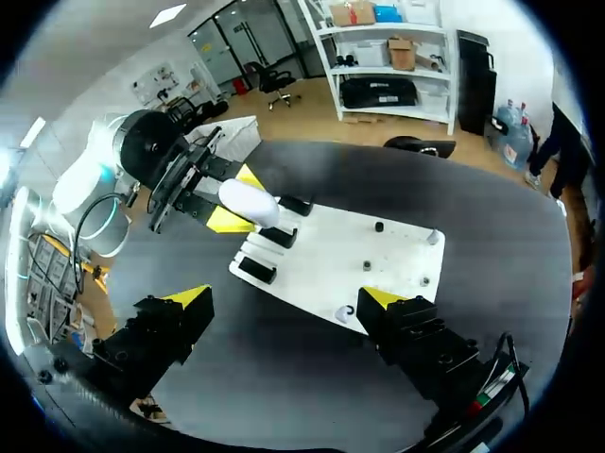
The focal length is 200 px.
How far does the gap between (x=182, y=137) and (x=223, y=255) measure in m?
0.224

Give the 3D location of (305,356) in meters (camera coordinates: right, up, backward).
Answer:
(0.018, -0.167, -0.204)

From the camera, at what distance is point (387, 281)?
0.721ft

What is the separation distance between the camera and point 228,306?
28.0 centimetres

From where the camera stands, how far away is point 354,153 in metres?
0.384

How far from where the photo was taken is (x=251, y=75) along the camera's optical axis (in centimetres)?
359.3

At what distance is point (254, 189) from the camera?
0.153 meters

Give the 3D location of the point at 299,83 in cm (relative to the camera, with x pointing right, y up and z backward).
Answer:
(15.0, 260.0, -316.6)

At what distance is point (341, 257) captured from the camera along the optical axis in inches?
10.28

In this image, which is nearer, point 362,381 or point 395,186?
point 362,381

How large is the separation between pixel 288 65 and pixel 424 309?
4416 millimetres

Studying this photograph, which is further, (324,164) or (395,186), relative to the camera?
(324,164)

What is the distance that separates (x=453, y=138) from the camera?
4.069 ft

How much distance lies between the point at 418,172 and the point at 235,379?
0.447m

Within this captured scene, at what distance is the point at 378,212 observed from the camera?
0.286 metres

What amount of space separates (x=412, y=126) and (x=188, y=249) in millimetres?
1985

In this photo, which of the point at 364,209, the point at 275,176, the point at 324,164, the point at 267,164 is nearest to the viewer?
the point at 364,209

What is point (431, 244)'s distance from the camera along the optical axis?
0.724 ft

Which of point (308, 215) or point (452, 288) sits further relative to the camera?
point (308, 215)

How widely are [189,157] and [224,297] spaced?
21.9 centimetres

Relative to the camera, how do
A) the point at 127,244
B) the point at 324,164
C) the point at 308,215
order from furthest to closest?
the point at 127,244, the point at 324,164, the point at 308,215

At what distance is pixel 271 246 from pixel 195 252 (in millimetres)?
179

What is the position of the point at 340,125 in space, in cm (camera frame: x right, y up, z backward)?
(50.3, 96.7, -183.1)
